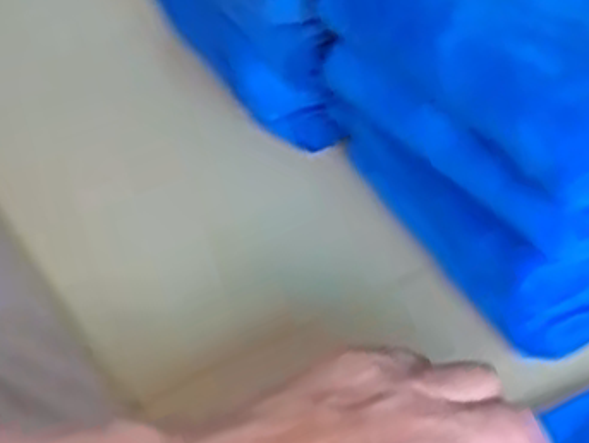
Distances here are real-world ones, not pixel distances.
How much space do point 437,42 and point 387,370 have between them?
13.6 centimetres

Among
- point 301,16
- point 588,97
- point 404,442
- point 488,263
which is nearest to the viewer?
point 404,442

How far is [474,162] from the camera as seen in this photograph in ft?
1.442

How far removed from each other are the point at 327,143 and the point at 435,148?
15.0 cm

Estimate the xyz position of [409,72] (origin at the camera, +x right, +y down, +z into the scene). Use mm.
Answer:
(48, -62, 460)

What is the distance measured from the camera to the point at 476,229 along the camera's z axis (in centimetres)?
46.7

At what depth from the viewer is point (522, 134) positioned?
1.336ft

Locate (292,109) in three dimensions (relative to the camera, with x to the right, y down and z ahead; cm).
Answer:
(-0.1, -5.9, 58.8)

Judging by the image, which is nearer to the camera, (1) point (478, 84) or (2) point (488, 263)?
(1) point (478, 84)

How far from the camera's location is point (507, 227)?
1.463ft

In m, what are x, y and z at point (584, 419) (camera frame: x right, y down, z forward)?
(0.116, 0.079, 0.445)

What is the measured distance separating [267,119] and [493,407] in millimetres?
269

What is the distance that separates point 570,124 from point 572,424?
12.5cm

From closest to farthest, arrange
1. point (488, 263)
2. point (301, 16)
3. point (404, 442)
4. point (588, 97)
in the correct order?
1. point (404, 442)
2. point (588, 97)
3. point (488, 263)
4. point (301, 16)

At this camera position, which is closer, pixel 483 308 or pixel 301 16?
pixel 483 308

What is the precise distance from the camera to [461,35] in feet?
1.431

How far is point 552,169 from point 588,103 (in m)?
0.027

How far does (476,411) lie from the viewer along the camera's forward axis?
385 mm

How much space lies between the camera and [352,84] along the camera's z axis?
0.519 m

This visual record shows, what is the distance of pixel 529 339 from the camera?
0.475 metres

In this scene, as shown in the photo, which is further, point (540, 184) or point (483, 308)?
point (483, 308)

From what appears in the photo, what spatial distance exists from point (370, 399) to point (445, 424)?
2.7cm

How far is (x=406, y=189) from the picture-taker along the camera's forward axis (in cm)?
52.1
